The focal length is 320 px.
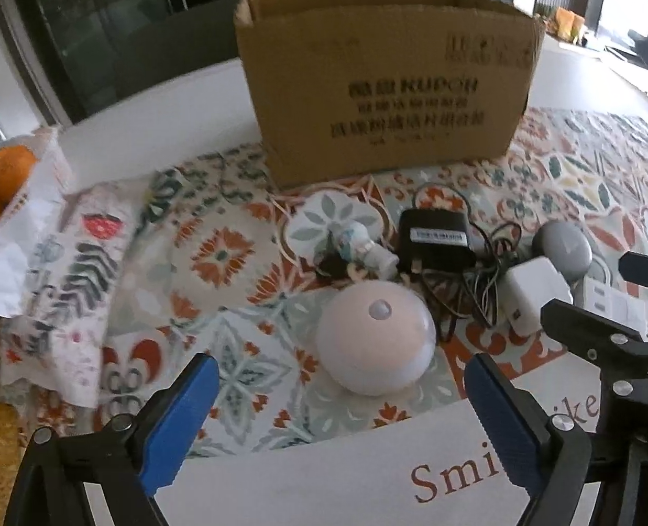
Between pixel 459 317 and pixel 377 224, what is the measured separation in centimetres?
9.7

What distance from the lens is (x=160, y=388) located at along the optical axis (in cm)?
19.7

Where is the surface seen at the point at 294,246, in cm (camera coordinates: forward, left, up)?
(24.8, 2.3, 1.3)

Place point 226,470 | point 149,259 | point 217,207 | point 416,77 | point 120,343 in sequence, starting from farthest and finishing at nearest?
point 217,207 > point 149,259 > point 120,343 > point 416,77 > point 226,470

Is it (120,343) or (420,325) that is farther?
(120,343)

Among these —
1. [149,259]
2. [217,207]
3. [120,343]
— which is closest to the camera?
[120,343]

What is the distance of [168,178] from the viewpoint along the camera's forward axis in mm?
317

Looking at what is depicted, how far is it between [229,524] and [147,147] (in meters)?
0.419

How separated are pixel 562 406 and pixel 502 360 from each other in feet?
0.199

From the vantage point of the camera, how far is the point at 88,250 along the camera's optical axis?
21.0 cm

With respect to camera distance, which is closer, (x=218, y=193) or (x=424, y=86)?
(x=424, y=86)

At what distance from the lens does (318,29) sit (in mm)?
160

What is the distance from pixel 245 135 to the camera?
0.339 m

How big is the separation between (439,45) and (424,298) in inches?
6.98

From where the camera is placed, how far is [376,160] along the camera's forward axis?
0.872ft

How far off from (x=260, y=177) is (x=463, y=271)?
0.202 m

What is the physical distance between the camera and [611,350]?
0.077m

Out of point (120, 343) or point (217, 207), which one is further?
point (217, 207)

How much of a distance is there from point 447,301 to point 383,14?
0.643 ft

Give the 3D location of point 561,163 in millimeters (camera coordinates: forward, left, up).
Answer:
(277, -265, 115)

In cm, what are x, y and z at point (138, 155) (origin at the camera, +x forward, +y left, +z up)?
(35.6, 24.4, 14.0)

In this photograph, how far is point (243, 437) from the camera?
0.177m

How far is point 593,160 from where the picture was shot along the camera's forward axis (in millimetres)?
279
